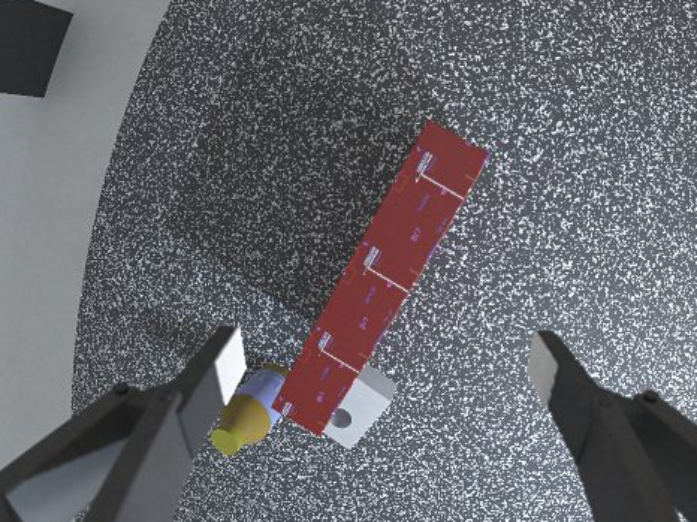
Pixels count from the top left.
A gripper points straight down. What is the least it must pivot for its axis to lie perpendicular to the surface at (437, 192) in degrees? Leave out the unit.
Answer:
0
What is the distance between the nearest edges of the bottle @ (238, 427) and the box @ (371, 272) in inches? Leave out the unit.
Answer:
3
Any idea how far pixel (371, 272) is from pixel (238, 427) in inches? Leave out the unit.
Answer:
9
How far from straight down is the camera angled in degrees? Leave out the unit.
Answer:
18
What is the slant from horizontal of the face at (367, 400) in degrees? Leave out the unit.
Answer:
0
